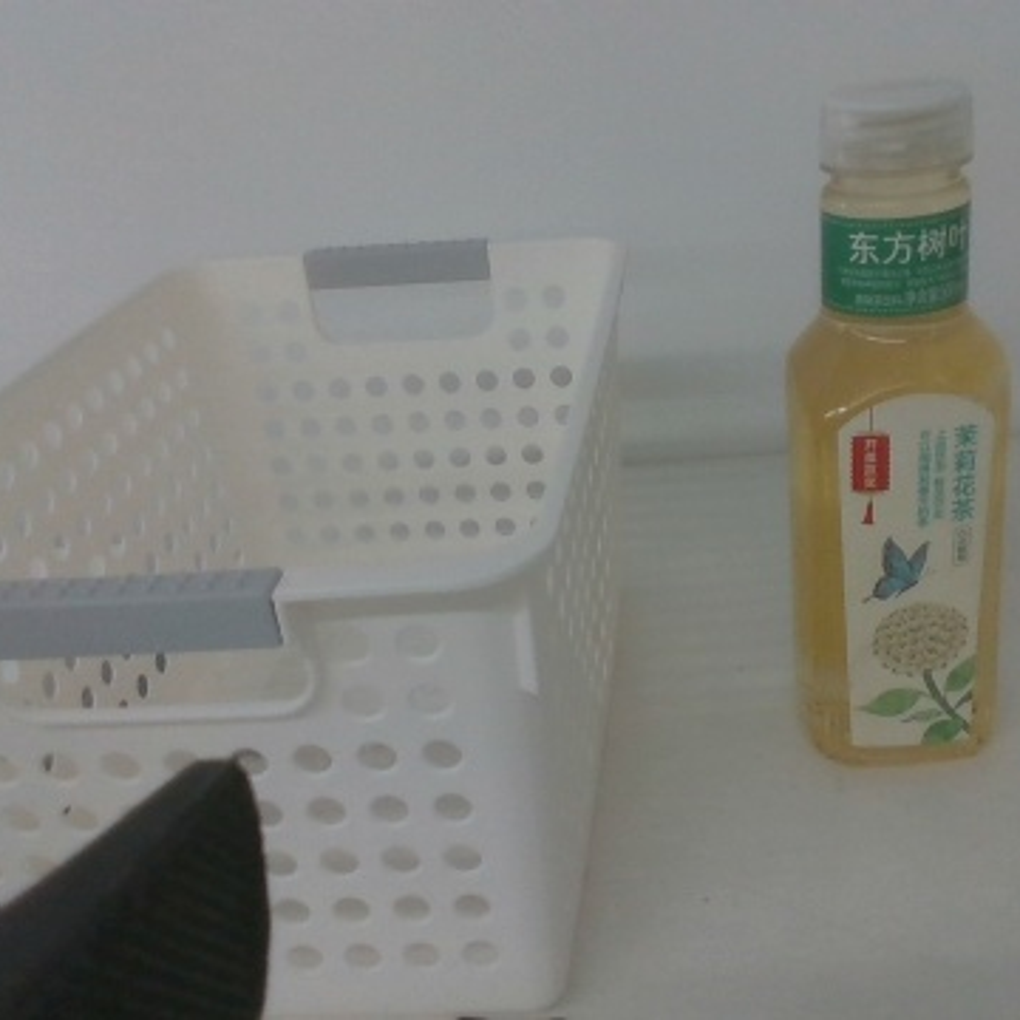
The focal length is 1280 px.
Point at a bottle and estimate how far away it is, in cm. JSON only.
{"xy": [893, 366], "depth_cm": 35.0}
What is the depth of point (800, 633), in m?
0.41
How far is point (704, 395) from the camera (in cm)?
62.4
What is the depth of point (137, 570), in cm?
42.7
